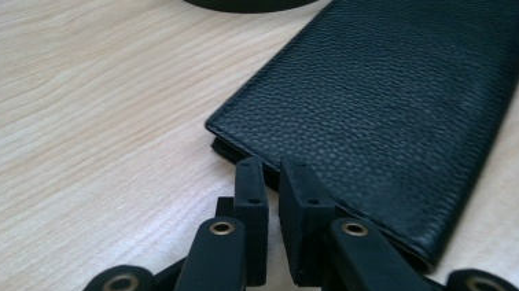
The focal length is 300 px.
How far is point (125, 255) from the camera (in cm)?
11.1
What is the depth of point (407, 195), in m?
0.094
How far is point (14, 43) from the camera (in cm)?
18.5
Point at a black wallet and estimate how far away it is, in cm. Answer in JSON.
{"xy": [375, 102], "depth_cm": 12.1}
